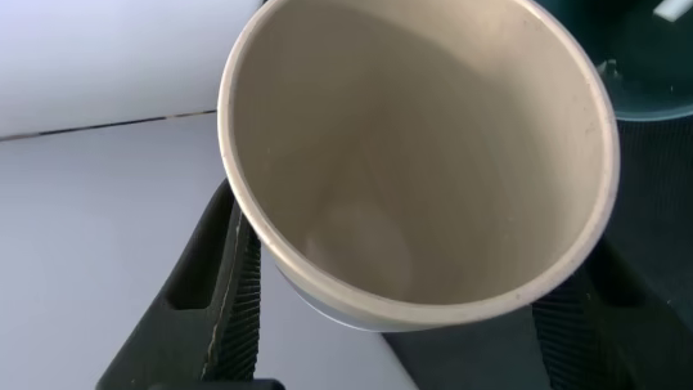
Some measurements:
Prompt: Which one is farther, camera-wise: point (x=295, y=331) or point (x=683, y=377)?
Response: Point (x=295, y=331).

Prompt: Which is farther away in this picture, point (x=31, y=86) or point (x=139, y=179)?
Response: Point (x=139, y=179).

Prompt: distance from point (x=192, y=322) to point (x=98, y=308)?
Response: Approximately 29.6 cm.

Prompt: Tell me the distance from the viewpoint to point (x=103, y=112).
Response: Approximately 40.1 cm.

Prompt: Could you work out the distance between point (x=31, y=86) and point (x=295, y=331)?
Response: Approximately 29.8 cm.

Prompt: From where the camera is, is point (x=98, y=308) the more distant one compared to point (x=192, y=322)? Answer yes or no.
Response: Yes.

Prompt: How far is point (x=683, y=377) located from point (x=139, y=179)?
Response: Approximately 41.5 cm.

